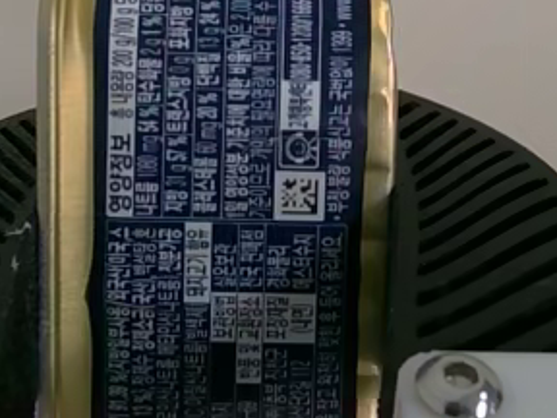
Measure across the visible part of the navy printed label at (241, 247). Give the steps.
Actual span: about 3.5 cm
Endpoints: (95, 244), (358, 251)
Apparent span = sqrt((358 - 95)^2 + (251 - 244)^2) = 263 px
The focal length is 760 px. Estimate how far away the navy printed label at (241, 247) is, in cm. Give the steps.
Distance from the camera = focal length * actual span / apparent span = 760 * 3.5 / 263 = 10.1 cm
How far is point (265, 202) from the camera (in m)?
0.101
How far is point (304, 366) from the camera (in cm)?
10.2
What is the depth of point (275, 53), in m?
0.100
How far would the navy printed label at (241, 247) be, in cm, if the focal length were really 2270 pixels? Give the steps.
Distance from the camera = focal length * actual span / apparent span = 2270 * 3.5 / 263 = 30.2 cm
